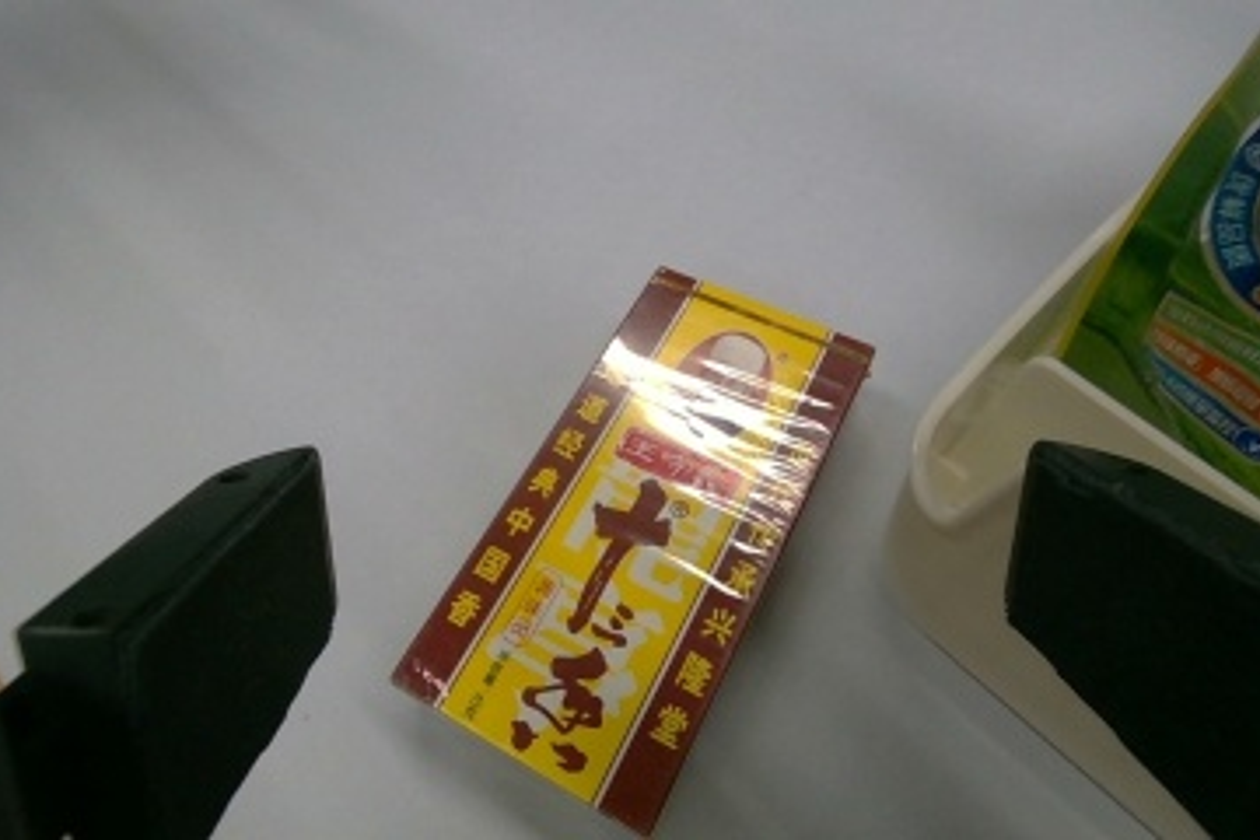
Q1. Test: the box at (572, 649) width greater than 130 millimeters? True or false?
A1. False

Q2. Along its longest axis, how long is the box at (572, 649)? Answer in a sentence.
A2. Lengthwise, the box at (572, 649) comes in at around 118 millimeters.

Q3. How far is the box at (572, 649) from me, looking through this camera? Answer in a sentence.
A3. Seen from the camera, the box at (572, 649) lies at a depth of 152 millimeters.

